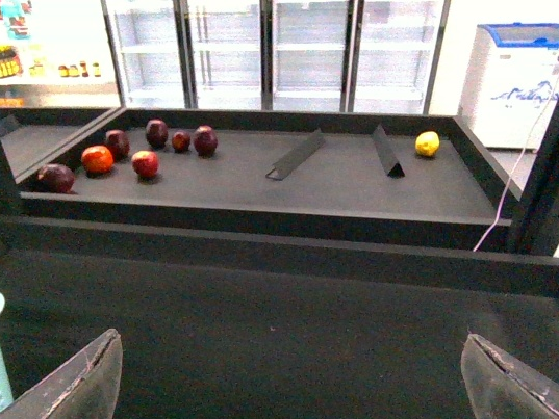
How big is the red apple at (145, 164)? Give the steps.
Actual span ≈ 7.5 cm
Opposite edges: (145, 151), (145, 177)
Span in pixels = 177 − 151 = 26 px
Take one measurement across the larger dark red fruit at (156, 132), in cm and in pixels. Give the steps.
Actual span ≈ 9.0 cm
Opposite edges: (156, 120), (156, 148)
Span in pixels = 148 − 120 = 28 px
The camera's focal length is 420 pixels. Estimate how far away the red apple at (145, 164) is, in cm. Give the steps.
Distance = focal length × actual span ÷ span in pixels = 420 × 7.5 ÷ 26 = 121.2 cm
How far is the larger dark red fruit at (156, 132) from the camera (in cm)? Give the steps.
Distance = focal length × actual span ÷ span in pixels = 420 × 9.0 ÷ 28 = 135.0 cm
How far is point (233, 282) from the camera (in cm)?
79.4
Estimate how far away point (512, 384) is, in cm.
8.2
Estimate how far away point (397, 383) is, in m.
0.59
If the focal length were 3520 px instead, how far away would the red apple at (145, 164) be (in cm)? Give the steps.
Distance = focal length × actual span ÷ span in pixels = 3520 × 7.5 ÷ 26 = 1015.4 cm
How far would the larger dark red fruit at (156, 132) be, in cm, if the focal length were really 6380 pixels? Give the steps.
Distance = focal length × actual span ÷ span in pixels = 6380 × 9.0 ÷ 28 = 2050.7 cm
